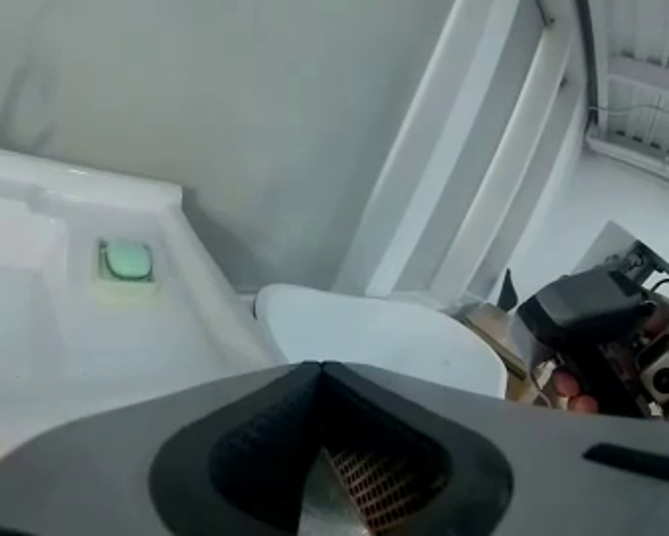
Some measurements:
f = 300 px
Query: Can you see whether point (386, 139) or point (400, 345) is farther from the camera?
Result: point (400, 345)
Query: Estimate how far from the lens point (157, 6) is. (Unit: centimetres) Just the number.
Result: 42.6
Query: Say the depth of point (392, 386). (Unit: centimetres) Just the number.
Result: 9.8
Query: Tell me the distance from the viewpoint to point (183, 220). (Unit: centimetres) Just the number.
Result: 53.9
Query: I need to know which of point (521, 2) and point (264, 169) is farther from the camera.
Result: point (521, 2)
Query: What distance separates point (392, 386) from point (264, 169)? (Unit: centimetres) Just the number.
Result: 82.5
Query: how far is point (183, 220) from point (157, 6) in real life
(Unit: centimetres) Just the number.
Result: 47.8
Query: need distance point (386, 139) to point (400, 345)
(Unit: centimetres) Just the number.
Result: 88.4
